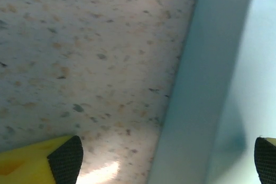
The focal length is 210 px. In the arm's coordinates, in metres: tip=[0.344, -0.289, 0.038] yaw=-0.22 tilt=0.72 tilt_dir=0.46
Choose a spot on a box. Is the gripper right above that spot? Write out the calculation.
Box: pixel (250, 83)
Going straight down, the gripper lands at: (143, 132)
Gap right in the picture ≈ 0.033 m
Gap up in the picture ≈ 0.029 m
Picture right, in the arm's axes = (cos(yaw), sin(yaw)) = (cos(-0.22), sin(-0.22)) = (0.976, -0.218)
Picture up, in the arm's axes = (-sin(yaw), cos(yaw)) = (0.218, 0.976)
Move = gap right × picture right + gap up × picture up = 0.033 × (0.976, -0.218) + 0.029 × (0.218, 0.976) = (0.039, 0.021) m
Target = tip + move = (0.344, -0.289) + (0.039, 0.021) = (0.383, -0.268) m
Length of the move = √(0.039² + 0.021²) = 0.044 m
Lined up (within 0.02 m)? 0.044 ≥ 0.02, so no
